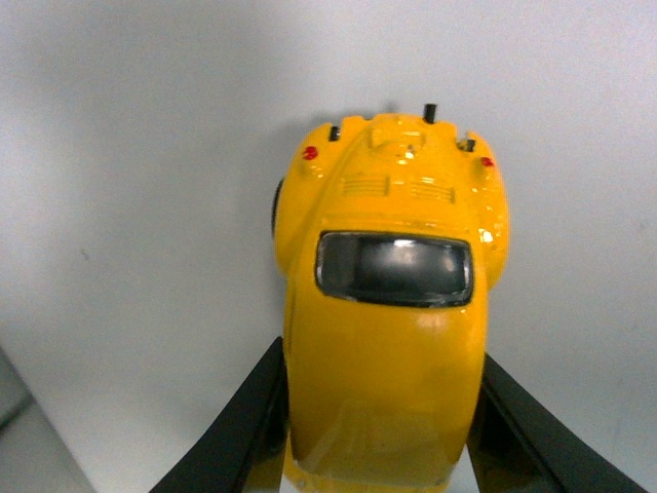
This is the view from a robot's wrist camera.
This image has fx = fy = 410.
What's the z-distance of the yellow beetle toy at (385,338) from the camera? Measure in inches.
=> 2.6
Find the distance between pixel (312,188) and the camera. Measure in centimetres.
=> 7.5
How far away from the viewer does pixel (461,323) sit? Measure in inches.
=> 2.7
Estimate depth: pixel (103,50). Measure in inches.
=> 4.1
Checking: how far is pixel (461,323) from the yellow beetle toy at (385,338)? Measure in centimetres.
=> 1.3
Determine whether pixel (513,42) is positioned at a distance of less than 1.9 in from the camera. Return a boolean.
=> false
